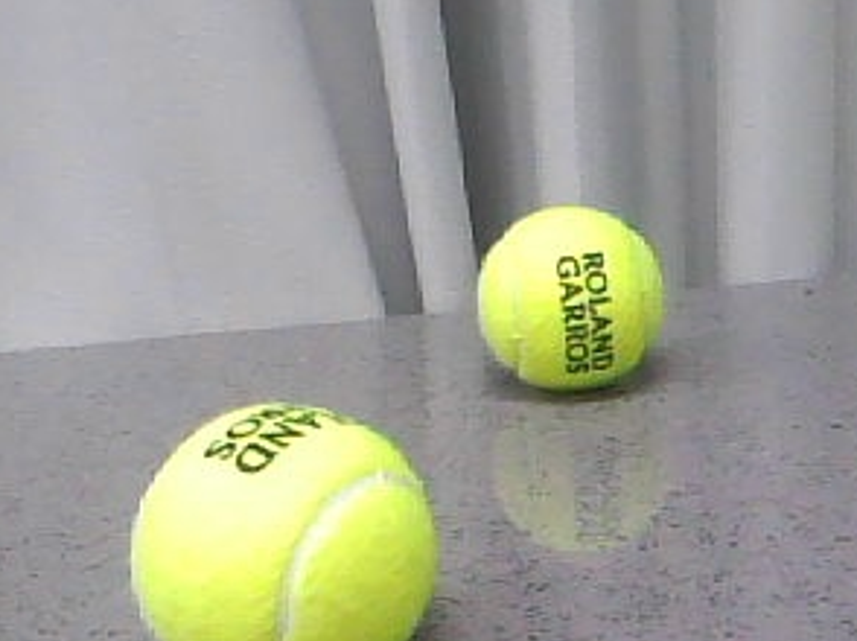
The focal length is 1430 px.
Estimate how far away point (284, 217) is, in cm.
64.6
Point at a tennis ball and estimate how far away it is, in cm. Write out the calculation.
Pixel: (284, 537)
Endpoints: (132, 552), (435, 552)
Size in pixels = 435 − 132 = 303 px
Actual size ≈ 6.7 cm
Distance from the camera = focal length × actual size / size in pixels = 1430 × 6.7 / 303 = 31.6 cm
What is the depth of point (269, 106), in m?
0.63
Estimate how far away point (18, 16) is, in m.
0.61
